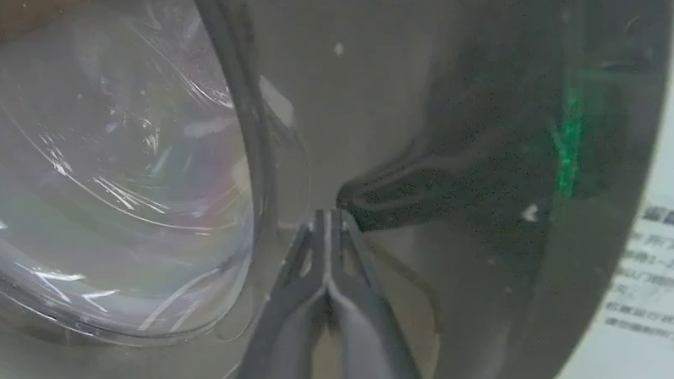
camera depth of the surface at (594, 332) (millimetres): 126
measured distance the surface at (635, 310) to the surface at (594, 332) (millimetres): 13
depth of the surface at (574, 359) (millimetres): 133
the surface at (638, 367) range from camera (millimetres): 131
sensor-to-surface at (635, 310) distance (millimetres): 121
straight-line distance the surface at (638, 367) to the surface at (574, 359) (millimetres): 20
